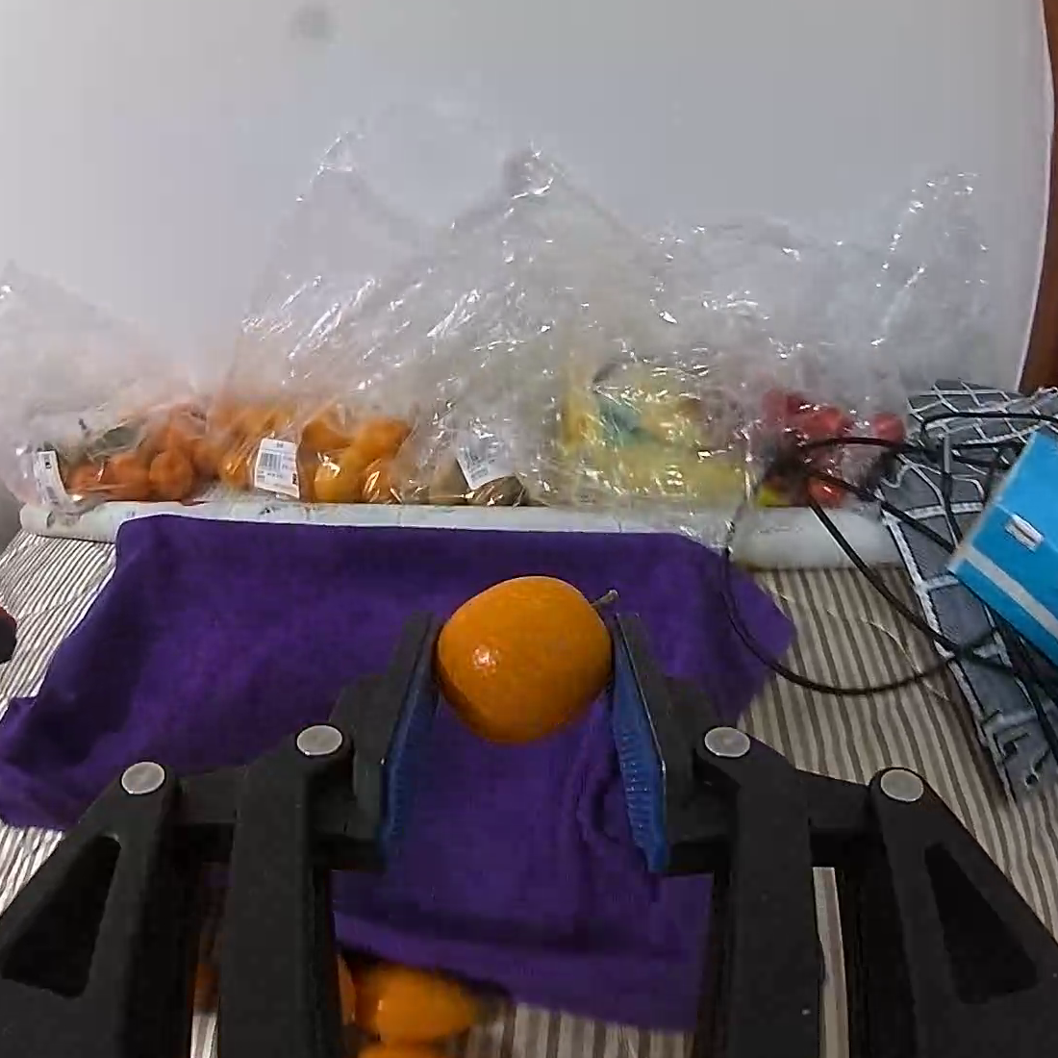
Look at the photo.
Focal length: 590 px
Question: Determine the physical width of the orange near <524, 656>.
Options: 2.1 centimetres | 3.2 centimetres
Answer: 3.2 centimetres

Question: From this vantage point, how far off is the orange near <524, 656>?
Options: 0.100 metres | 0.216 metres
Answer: 0.100 metres

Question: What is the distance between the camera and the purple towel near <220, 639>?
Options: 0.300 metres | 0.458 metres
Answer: 0.300 metres

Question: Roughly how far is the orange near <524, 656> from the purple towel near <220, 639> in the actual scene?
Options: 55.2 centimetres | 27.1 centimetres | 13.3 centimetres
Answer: 27.1 centimetres

